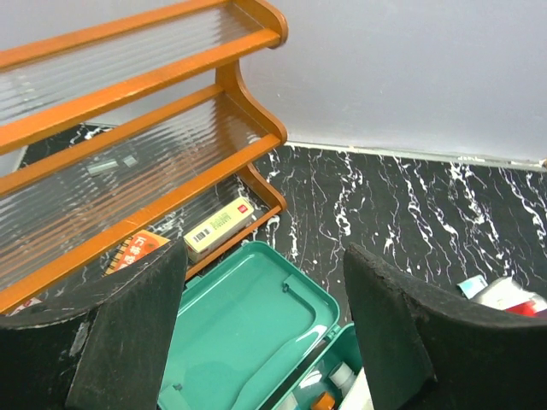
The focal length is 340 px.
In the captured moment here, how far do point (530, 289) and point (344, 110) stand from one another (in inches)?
18.63

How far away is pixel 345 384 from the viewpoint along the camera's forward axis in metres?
0.426

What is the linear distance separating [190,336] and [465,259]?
0.506 meters

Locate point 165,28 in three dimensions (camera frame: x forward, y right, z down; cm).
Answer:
(35.2, -10.8, -18.9)

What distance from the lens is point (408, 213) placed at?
0.645m

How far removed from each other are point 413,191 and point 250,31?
46.7cm

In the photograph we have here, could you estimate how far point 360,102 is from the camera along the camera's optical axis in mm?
648

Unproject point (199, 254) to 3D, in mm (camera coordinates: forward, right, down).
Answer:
(486, -98, 69)

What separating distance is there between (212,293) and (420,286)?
369 millimetres

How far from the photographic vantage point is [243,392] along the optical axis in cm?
34.7

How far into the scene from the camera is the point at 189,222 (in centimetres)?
55.4

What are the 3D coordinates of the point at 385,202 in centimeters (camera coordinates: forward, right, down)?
(65.1, 22.9, -1.0)

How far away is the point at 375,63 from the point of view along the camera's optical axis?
22.88 inches

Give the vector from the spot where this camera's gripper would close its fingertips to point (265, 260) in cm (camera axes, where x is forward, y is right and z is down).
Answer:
(31.2, -0.1, 5.4)

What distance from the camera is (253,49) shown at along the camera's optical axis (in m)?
0.360

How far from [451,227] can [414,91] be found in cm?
27.1

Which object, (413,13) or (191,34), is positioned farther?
(413,13)

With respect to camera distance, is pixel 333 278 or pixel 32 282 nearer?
pixel 32 282

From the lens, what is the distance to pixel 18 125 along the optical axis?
253mm

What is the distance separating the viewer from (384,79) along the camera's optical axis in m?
0.610

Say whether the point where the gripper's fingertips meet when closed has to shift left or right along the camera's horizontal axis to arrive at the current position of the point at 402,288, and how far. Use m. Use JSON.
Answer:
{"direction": "right", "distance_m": 0.038}

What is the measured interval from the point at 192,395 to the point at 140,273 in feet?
1.024

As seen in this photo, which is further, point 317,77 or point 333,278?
point 317,77

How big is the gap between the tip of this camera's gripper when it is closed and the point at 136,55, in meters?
0.272

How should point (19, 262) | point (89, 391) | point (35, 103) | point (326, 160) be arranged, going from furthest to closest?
point (326, 160)
point (19, 262)
point (35, 103)
point (89, 391)

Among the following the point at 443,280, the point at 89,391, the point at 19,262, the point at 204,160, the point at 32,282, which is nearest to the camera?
the point at 89,391

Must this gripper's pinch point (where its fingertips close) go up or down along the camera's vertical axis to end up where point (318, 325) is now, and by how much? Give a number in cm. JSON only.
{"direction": "down", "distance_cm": 12.0}
